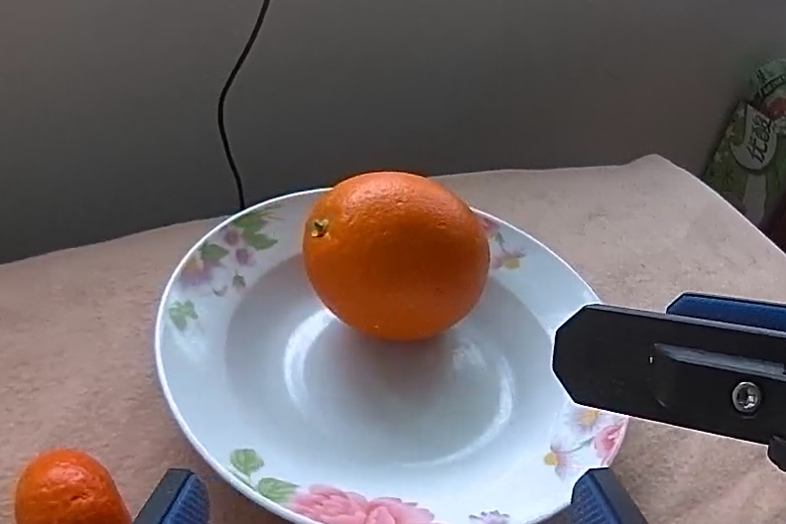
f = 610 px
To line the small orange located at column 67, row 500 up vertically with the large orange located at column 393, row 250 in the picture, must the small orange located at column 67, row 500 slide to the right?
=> yes
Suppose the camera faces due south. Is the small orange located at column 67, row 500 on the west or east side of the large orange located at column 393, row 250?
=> east
